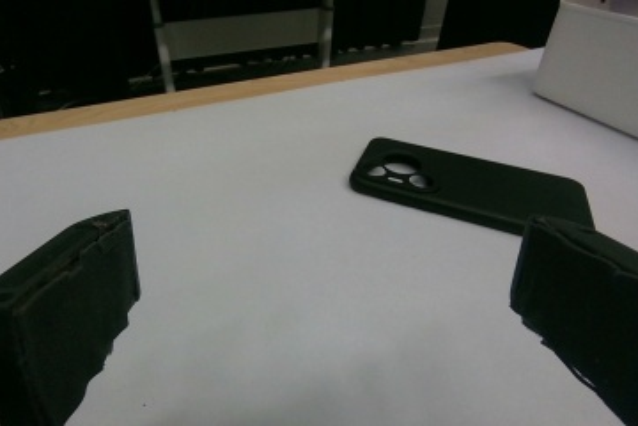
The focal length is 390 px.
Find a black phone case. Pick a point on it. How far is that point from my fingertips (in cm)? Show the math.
Where the fingertips would meet: pixel (321, 239), depth: about 11.4 cm
Black phone case: pixel (470, 189), depth: about 27.8 cm
Ahead = object depth - fingertip depth = 27.8 - 11.4 = 16.4 cm
Right of the fingertips: about 12.2 cm
Down from the fingertips: about -2.6 cm
Distance = sqrt(ahead^2 + right^2 + down^2) = sqrt(16.4^2 + 12.2^2 + (-2.6)^2) = 20.6 cm
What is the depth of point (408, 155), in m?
0.31
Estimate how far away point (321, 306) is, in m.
0.21
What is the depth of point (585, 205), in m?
0.27
